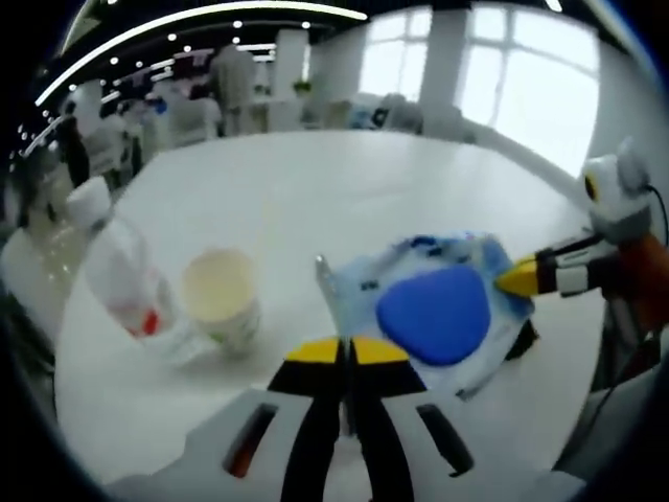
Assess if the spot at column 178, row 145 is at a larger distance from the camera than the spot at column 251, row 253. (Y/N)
Y

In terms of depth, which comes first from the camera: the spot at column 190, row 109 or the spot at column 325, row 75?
spot at column 190, row 109

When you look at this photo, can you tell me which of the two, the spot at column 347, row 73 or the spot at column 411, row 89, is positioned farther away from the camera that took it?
spot at column 347, row 73

